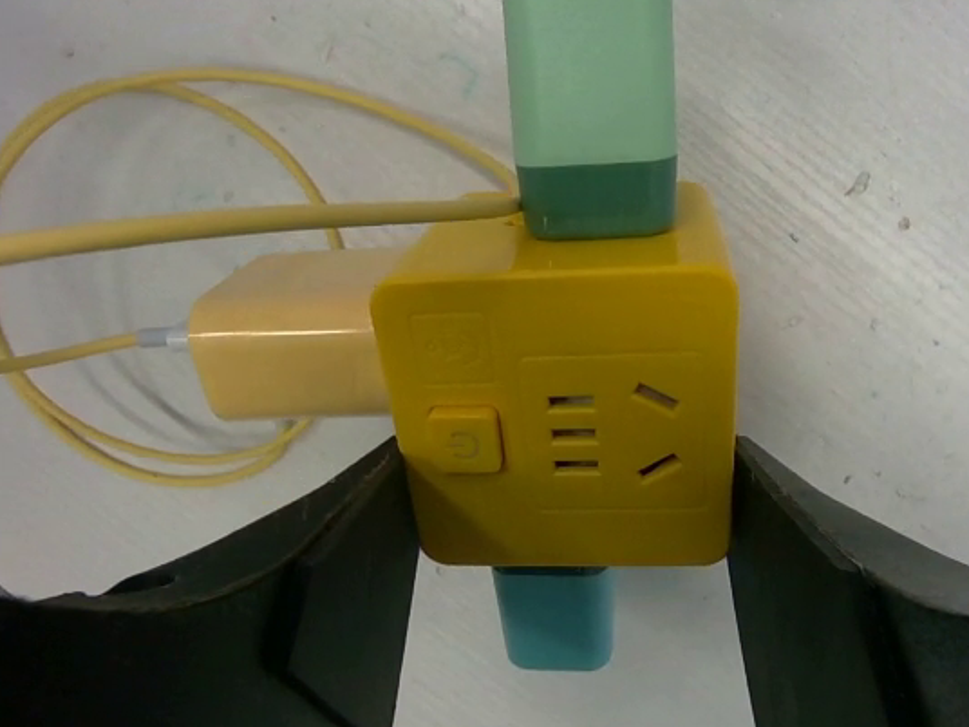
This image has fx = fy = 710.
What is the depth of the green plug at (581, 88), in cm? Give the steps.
Actual span ≈ 2.6 cm
Edge pixels: (510, 93), (676, 82)
Span in pixels = sqrt((676 - 510)^2 + (93 - 82)^2) = 166 px
Depth = focal length * actual span / span in pixels = 710 * 2.6 / 166 = 11.1 cm
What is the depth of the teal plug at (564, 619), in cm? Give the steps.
Actual span ≈ 2.3 cm
Edge pixels: (501, 619), (611, 619)
Span in pixels = 611 - 501 = 110 px
Depth = focal length * actual span / span in pixels = 710 * 2.3 / 110 = 14.8 cm
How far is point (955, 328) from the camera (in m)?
0.18
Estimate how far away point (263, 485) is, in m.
0.22
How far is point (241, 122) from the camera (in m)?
0.20
